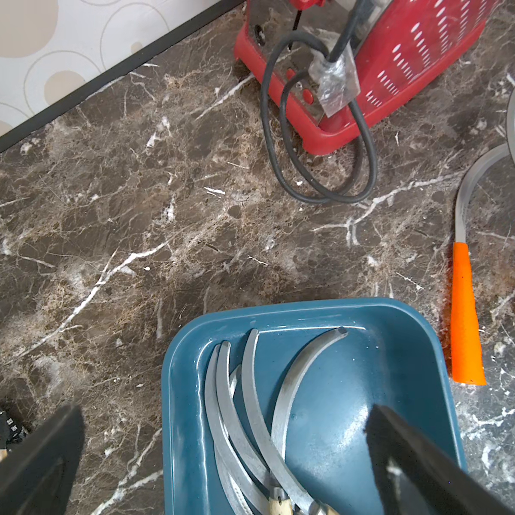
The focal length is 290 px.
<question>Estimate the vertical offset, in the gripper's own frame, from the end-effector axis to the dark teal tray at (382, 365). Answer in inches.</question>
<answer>5.9 down</answer>
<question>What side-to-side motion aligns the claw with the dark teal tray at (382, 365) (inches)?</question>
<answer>6.7 to the right</answer>
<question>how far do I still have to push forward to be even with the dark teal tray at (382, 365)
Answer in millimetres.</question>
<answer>166</answer>
